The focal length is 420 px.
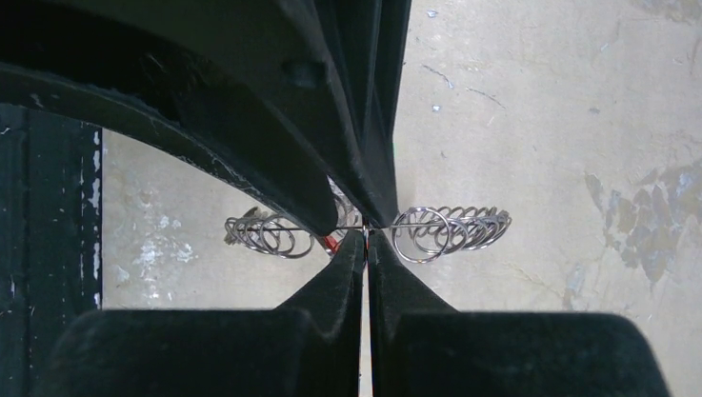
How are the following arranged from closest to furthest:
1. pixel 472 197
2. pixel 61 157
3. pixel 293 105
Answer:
1. pixel 293 105
2. pixel 61 157
3. pixel 472 197

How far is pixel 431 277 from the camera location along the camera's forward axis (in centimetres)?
31.4

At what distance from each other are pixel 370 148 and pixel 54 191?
0.815 feet

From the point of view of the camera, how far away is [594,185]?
1.086 feet

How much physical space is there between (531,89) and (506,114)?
0.030 m

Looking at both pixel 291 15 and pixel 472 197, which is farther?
pixel 472 197

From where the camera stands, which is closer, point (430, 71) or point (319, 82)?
point (319, 82)

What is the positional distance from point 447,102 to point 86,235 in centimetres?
26.6

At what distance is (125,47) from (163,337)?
0.071 metres

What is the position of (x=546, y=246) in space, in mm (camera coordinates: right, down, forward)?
(158, 39, 327)

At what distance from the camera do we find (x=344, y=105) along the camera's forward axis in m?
0.091

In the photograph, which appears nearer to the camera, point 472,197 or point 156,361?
point 156,361

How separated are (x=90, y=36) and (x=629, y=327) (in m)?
0.093

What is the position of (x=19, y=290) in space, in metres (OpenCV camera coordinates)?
(-0.210, 0.059, 0.270)

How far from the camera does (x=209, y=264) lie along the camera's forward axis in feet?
0.953

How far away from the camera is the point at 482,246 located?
31.7 cm

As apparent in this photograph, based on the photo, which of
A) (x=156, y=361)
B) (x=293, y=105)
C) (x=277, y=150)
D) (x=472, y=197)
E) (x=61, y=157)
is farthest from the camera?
(x=472, y=197)

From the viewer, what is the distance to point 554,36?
321 mm

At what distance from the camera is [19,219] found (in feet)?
0.879

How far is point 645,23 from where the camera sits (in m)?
0.332

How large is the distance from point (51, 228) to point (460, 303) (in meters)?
0.287

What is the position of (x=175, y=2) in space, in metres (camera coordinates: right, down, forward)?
(-0.022, -0.025, 0.053)

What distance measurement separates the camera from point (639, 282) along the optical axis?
0.341 meters
